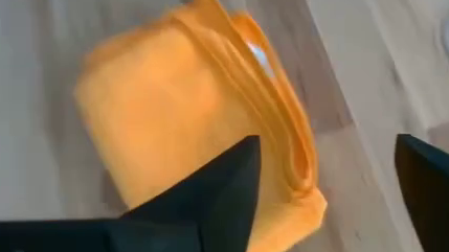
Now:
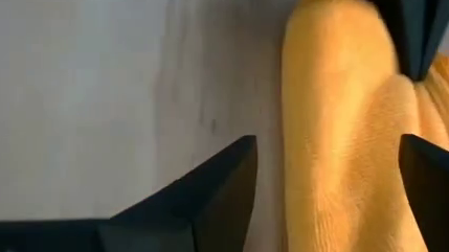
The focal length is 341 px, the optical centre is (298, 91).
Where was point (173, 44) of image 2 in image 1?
[56, 86]
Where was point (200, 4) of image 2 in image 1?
[69, 49]
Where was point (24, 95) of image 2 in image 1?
out of view
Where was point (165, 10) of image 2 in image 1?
[45, 64]
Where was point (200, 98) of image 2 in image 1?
[82, 118]
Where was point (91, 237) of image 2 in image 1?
on the gripper
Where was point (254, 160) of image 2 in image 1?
on the gripper
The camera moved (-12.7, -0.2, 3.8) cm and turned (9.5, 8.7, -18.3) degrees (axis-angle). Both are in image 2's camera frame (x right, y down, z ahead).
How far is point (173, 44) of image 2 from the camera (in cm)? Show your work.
Match in image 1: (56, 86)
Lens distortion: small
With the camera's turn undone = (56, 86) rotated by (-9.5, -8.7, 18.3) degrees = (-22, 51)
Shift in x = -22 - 173 = -195 px
Pixels from centre = -22 - 298 = -320 px
Depth = (focal length * move right - pixels from centre * move ahead) / shift = (341 * (-12.7) - (-320) * 3.8) / (-195) = (-4330.7 - (-1216)) / (-195) = -3114.7 / (-195) = 16.0 cm
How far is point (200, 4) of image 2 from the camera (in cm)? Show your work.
Match in image 1: (69, 49)
Lens distortion: small
With the camera's turn undone = (69, 49) rotated by (-9.5, -8.7, 18.3) degrees = (12, 18)
Shift in x = 12 - 200 = -188 px
Pixels from centre = 12 - 298 = -286 px
Depth = (focal length * move right - pixels from centre * move ahead) / shift = (341 * (-12.7) - (-286) * 3.8) / (-188) = (-4330.7 - (-1086.8)) / (-188) = -3243.9 / (-188) = 17.3 cm
